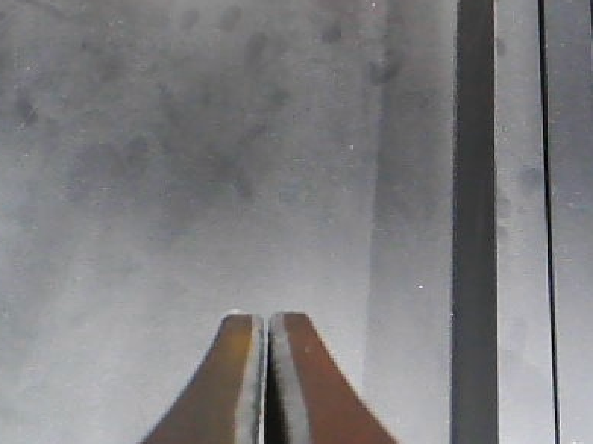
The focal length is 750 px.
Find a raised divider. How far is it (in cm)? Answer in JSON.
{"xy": [519, 144], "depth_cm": 36.1}
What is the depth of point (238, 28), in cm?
47.0
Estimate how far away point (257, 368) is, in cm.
9.8
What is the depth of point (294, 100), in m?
0.448
